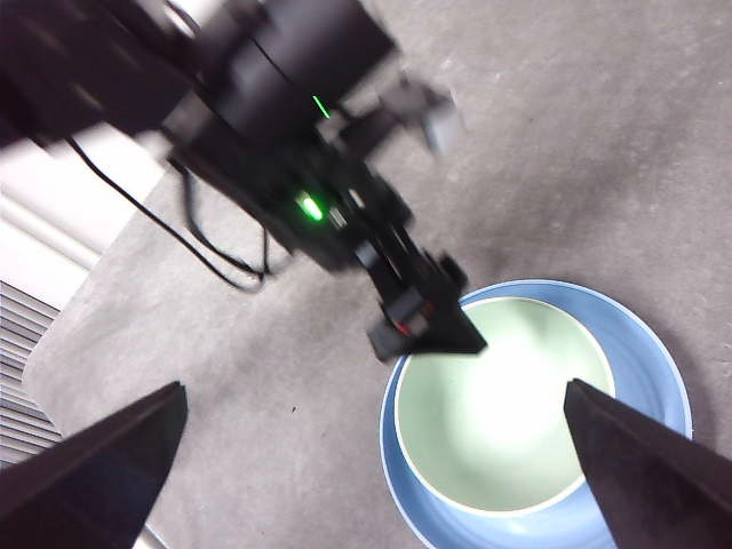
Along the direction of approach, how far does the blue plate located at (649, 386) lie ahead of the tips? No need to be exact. 0.17 meters in the pointing direction.
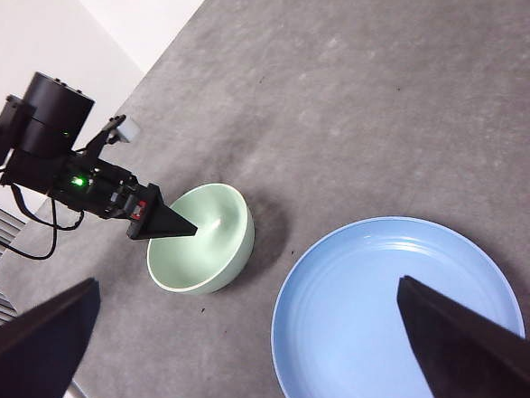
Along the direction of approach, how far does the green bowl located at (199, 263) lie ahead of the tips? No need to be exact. 0.32 meters in the pointing direction.
